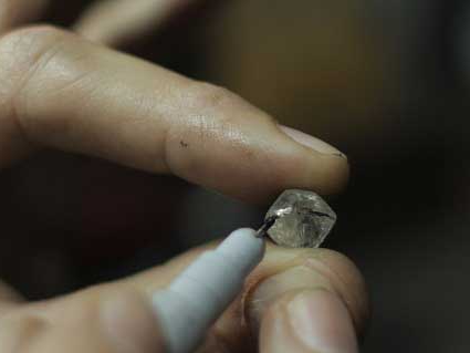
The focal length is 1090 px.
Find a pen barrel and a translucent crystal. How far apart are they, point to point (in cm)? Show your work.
Pen barrel: pixel (205, 292), depth ~ 16.7 cm
Translucent crystal: pixel (300, 219), depth ~ 19.7 cm
Gap in the image plane ~ 2.1 cm
Depth gap = 19.7 - 16.7 = 3.0 cm
Straight-line distance = sqrt(gap in the image plane**2 + depth gap**2) = sqrt(2.1**2 + 3.0**2) = 3.7 cm
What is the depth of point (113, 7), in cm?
26.3
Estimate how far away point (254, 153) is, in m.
0.195
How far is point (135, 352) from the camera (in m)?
0.153
